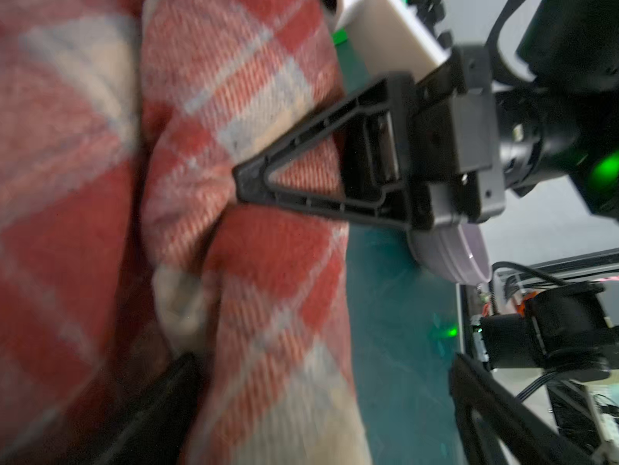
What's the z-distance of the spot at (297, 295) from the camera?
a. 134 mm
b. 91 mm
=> b.
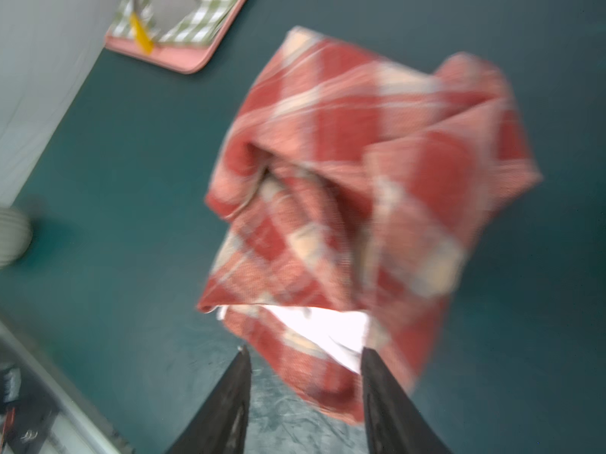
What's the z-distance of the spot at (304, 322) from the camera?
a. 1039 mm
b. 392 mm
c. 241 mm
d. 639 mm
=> c.
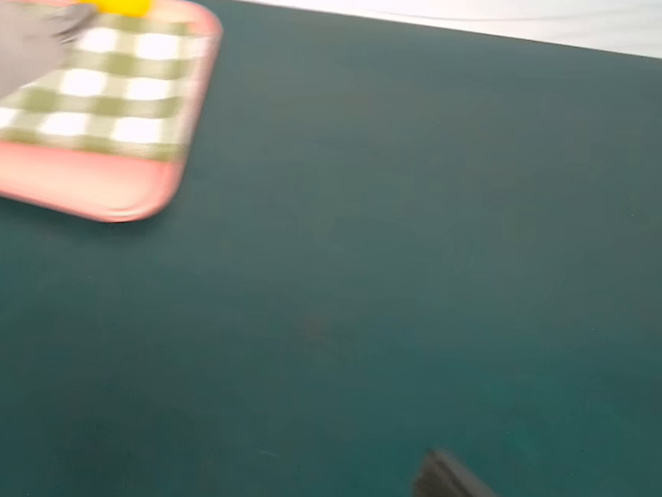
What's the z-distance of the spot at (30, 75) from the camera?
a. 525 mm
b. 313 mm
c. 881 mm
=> b.
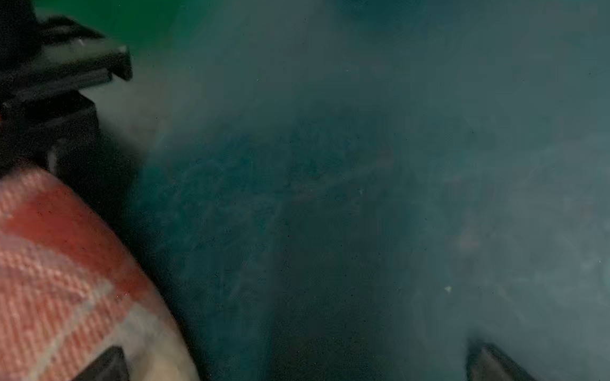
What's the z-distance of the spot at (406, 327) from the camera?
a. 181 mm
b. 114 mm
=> b.
